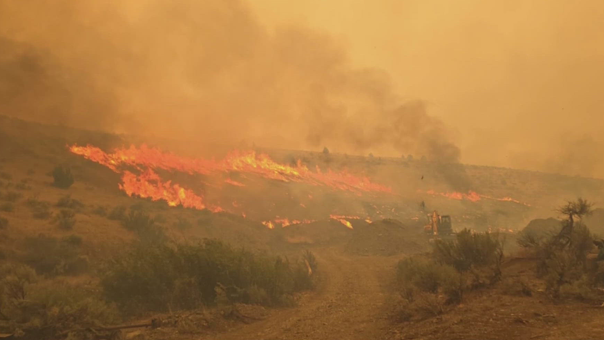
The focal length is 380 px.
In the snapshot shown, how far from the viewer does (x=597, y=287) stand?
915 centimetres

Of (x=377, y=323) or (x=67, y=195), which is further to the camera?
(x=67, y=195)

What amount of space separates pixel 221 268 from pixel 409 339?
6285 millimetres

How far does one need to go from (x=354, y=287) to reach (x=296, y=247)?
1695 cm

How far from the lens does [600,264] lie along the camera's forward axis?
9653 millimetres

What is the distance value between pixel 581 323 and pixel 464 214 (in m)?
42.7

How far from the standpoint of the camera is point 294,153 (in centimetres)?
7565

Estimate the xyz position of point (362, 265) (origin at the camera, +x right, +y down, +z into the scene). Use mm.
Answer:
(3465, 5444, 21774)

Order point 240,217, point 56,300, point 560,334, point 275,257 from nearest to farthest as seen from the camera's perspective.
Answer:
1. point 560,334
2. point 56,300
3. point 275,257
4. point 240,217

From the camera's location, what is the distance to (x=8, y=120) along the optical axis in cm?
4368

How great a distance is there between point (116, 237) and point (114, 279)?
11.5 m

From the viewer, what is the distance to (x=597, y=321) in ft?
22.6

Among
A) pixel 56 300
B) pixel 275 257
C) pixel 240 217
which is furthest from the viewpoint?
pixel 240 217

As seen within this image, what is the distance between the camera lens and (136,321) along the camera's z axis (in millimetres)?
9429

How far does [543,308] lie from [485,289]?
6.34ft

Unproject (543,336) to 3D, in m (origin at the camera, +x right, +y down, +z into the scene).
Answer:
(4.00, 2.75, 6.37)

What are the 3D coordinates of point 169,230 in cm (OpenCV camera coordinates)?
(-938, 429, 2665)

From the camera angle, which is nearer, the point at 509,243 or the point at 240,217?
the point at 509,243

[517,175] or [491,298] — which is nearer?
[491,298]

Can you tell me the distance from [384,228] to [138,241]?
19084 millimetres

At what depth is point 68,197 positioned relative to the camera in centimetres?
2646

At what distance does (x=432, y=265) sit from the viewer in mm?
11364

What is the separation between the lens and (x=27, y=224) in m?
19.8
